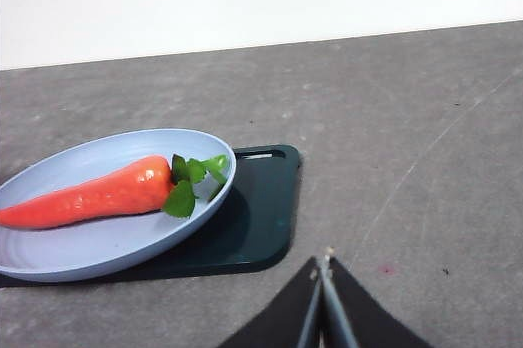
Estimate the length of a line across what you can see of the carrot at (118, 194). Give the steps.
True size ~ 12.0 cm
Opposite edges: (26, 228), (171, 176)
Size in the image = sqrt((171 - 26)**2 + (228 - 176)**2) = 154 px
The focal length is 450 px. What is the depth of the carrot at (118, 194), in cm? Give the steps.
Distance from the camera = focal length * true size / size in the image = 450 * 12.0 / 154 = 35.1 cm
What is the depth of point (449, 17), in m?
0.726
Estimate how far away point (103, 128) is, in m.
0.544
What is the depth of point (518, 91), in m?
0.504
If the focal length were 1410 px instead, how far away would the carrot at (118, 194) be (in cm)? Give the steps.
Distance from the camera = focal length * true size / size in the image = 1410 * 12.0 / 154 = 109.9 cm
